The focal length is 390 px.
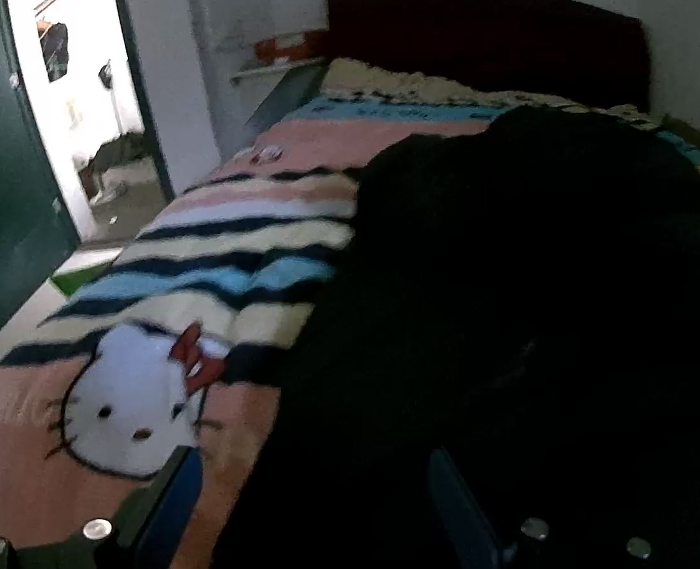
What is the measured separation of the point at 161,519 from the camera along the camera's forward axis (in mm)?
72

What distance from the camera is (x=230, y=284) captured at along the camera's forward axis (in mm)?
363

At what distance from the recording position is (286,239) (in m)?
0.418

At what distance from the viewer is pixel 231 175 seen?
0.659 metres

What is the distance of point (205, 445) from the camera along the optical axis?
20.0 centimetres

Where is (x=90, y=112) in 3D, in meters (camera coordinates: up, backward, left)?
(1.301, -2.107, 1.750)

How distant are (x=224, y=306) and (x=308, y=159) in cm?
44.5

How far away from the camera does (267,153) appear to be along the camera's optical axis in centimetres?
75.4

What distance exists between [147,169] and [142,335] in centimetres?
246.2

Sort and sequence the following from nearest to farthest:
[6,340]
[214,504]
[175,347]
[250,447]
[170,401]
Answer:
[214,504]
[250,447]
[170,401]
[175,347]
[6,340]

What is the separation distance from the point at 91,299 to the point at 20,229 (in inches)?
63.05

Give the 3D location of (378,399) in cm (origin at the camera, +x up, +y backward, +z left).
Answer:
(-5.6, -18.6, -1.5)

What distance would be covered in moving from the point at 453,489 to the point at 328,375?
0.407 feet

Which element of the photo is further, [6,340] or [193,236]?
[6,340]

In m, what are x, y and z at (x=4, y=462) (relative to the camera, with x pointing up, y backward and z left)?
(-0.124, -0.186, 0.264)

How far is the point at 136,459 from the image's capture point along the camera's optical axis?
7.88 inches

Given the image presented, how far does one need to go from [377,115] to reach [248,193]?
733 millimetres

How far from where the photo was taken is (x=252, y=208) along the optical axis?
507mm

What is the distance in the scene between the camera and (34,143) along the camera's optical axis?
1359mm

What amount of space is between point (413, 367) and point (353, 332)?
49 millimetres

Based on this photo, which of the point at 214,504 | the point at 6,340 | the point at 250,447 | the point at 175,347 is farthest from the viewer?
the point at 6,340

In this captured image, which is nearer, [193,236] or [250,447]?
[250,447]

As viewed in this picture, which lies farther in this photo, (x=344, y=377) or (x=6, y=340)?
(x=6, y=340)
